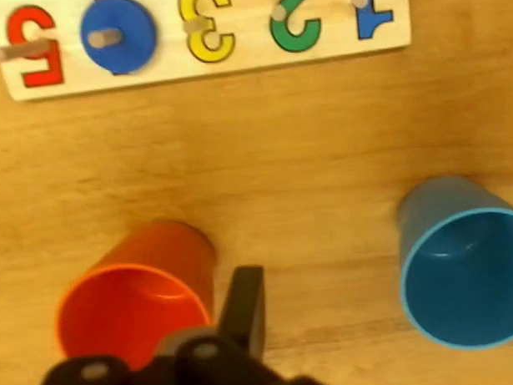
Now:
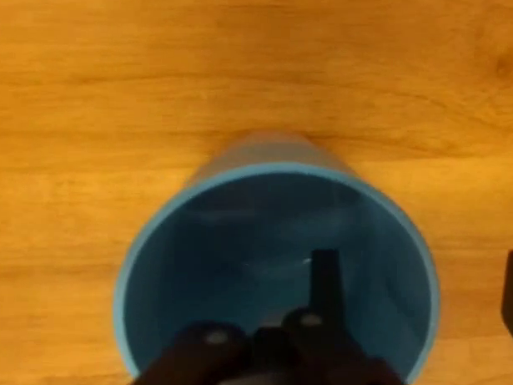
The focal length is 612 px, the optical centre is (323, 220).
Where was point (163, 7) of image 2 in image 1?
[380, 113]
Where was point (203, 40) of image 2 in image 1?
[402, 128]
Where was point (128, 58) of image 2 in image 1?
[361, 142]
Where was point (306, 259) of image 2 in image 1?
[466, 248]
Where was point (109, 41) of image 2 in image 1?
[350, 134]
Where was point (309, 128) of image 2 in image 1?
[464, 170]
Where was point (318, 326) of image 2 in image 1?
on the gripper
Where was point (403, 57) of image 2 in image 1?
out of view
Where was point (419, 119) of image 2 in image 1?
out of view
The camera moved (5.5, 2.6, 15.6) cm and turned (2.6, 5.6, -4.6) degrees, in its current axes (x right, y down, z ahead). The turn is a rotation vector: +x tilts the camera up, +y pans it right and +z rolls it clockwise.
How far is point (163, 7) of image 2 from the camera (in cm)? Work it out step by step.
Match in image 1: (380, 113)
Lens distortion: small
With the camera's turn undone = (380, 113) rotated by (-2.6, -5.6, 4.6) degrees = (327, 144)
Shift in x = 327 − 163 = 164 px
Pixels from centre = 327 − 323 = 4 px
Depth = (focal length × move right − pixels from centre × move ahead) / shift = (612 × 5.5 − 4 × 15.6) / 164 = (3366 − 62.4) / 164 = 3303.6 / 164 = 20.1 cm
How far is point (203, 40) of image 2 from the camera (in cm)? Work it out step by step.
Match in image 1: (402, 128)
Lens distortion: small
With the camera's turn undone = (402, 128) rotated by (-2.6, -5.6, 4.6) degrees = (347, 161)
Shift in x = 347 − 203 = 144 px
Pixels from centre = 347 − 323 = 24 px
Depth = (focal length × move right − pixels from centre × move ahead) / shift = (612 × 5.5 − 24 × 15.6) / 144 = (3366 − 374.4) / 144 = 2991.6 / 144 = 20.8 cm
